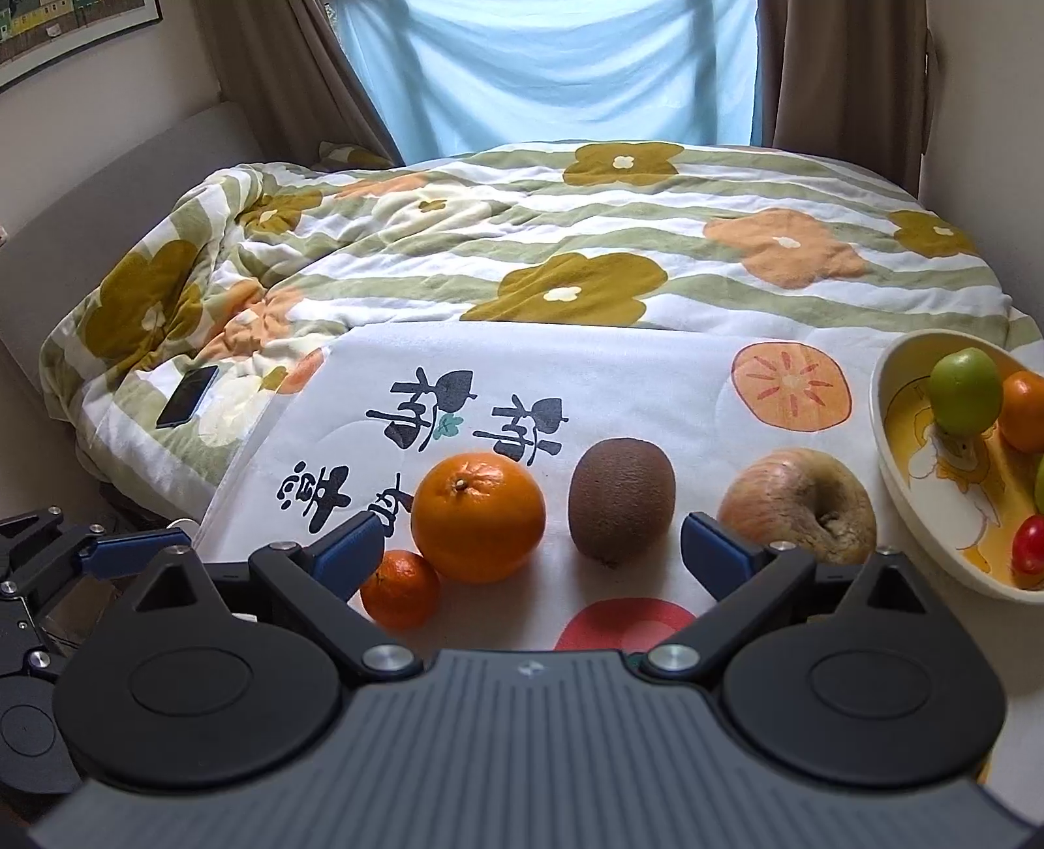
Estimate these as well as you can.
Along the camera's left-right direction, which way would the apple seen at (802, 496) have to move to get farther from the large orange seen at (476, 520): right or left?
right
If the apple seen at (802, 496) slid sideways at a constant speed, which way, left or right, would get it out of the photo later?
left
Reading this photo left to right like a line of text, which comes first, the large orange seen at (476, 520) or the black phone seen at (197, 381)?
the black phone
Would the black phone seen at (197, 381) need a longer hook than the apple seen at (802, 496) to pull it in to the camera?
yes
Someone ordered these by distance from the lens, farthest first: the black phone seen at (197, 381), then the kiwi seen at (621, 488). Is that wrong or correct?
correct
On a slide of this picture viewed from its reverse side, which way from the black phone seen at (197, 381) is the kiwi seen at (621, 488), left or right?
left
